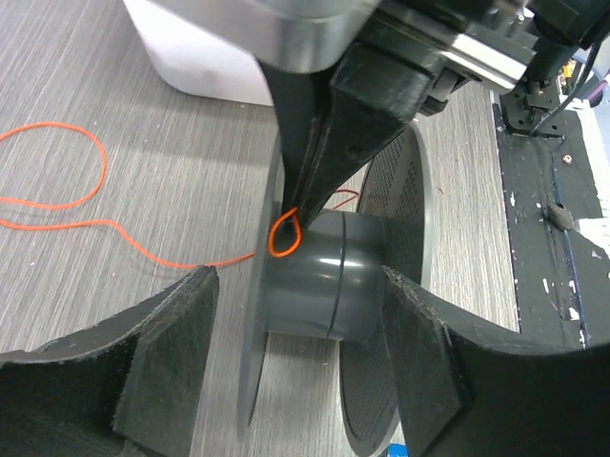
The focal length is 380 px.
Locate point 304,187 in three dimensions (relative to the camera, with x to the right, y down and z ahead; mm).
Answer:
(-1, -19, 166)

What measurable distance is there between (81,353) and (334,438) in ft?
0.876

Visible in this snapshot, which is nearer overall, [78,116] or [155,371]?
[155,371]

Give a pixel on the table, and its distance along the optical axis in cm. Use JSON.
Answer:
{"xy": [57, 276], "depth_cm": 31.9}

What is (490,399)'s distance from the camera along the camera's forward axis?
6.2 cm

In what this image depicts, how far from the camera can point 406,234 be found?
17.7cm

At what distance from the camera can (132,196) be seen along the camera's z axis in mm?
355

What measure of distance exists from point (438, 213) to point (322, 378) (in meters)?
0.198

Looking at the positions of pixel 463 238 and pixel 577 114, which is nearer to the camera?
pixel 463 238

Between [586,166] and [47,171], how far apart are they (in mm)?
571

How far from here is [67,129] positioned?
37.8 centimetres

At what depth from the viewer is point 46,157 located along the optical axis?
363 millimetres

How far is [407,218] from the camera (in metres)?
0.180

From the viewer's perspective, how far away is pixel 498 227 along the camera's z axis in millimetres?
379

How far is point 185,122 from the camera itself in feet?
1.297

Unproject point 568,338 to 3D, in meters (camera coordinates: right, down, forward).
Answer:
(0.240, 0.099, 0.338)

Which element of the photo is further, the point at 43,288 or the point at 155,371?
the point at 43,288

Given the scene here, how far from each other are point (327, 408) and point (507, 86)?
0.273 metres
